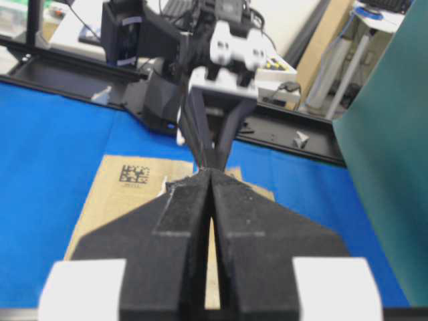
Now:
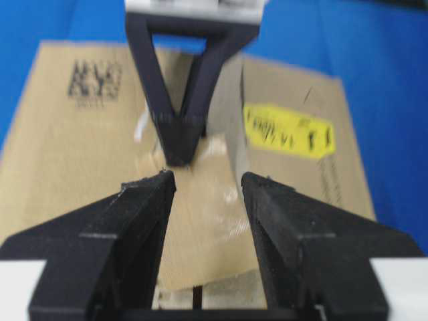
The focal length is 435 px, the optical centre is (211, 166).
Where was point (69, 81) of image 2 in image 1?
[120, 174]
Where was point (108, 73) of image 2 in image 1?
[141, 171]
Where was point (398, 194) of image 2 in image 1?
hidden
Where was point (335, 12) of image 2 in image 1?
[280, 163]
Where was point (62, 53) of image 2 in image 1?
[115, 161]
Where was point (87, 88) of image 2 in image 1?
[130, 178]
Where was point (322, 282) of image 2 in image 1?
on the gripper
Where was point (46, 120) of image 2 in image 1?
[107, 191]
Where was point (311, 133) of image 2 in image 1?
hidden
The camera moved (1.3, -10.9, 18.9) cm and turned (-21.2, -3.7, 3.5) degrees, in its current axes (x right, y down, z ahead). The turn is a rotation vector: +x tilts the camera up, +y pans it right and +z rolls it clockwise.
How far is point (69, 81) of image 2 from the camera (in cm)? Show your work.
Match in image 1: (120, 174)
Lens distortion: small
With the camera's turn undone = (120, 174) rotated by (21.2, 3.7, -3.5) degrees = (140, 13)
Parallax in x = 140 - 69 = 71 px
Pixels from centre = 140 - 211 = -71 px
Depth = (focal length × move right - pixels from centre × move ahead) / parallax = (435 × 1.3 - (-71) × 18.9) / 71 = (565.5 - (-1341.9)) / 71 = 1907.4 / 71 = 26.9 cm
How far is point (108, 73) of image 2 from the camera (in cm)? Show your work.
Match in image 1: (141, 171)
Lens distortion: small
With the camera's turn undone = (141, 171) rotated by (21.2, 3.7, -3.5) degrees = (162, 8)
Parallax in y = 8 - 73 = -65 px
Pixels from centre = 8 - 166 = -158 px
Depth = (focal length × move down - pixels from centre × move ahead) / parallax = (435 × (-10.9) - (-158) × 18.9) / (-65) = (-4741.5 - (-2986.2)) / (-65) = -1755.3 / (-65) = 27.0 cm
